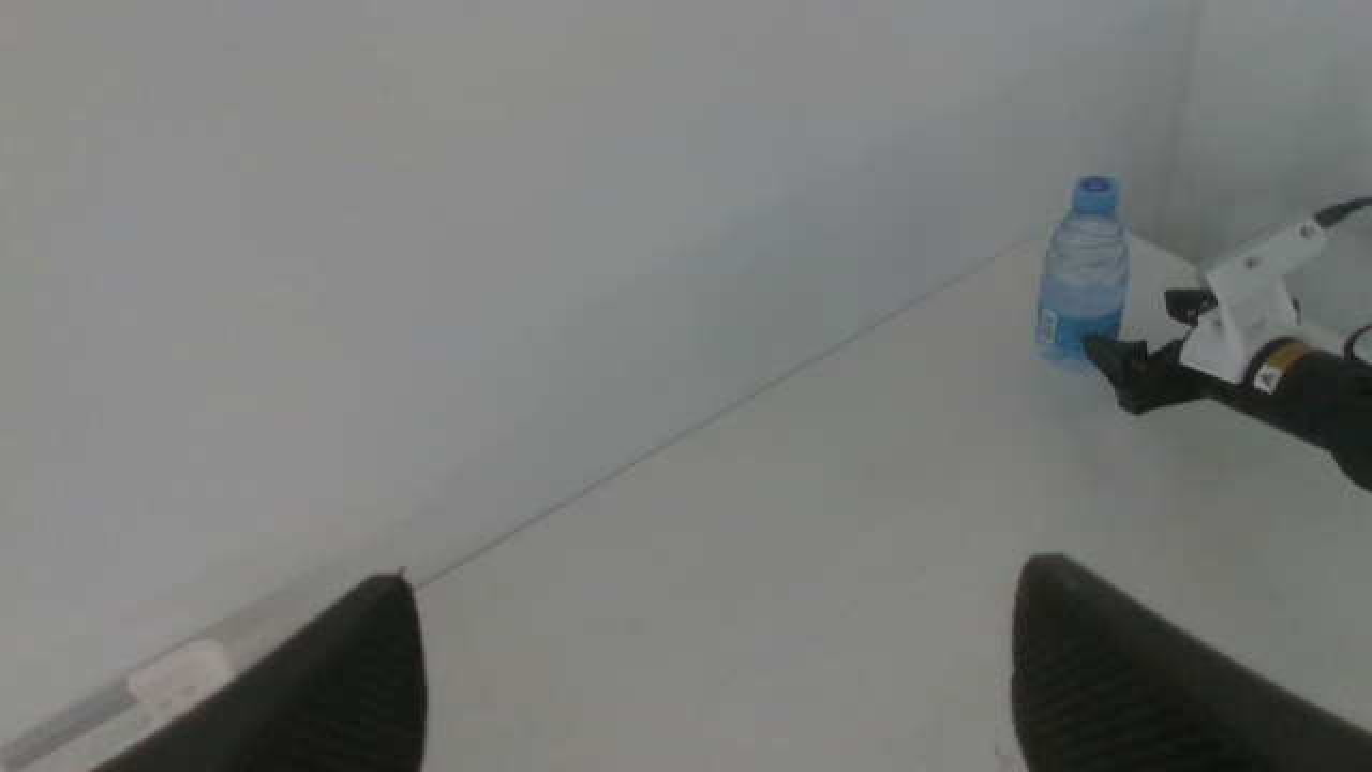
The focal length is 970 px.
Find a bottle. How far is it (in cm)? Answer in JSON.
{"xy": [1083, 266], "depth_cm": 74.6}
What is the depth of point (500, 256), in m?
0.63
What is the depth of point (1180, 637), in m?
0.09
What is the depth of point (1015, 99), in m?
0.83
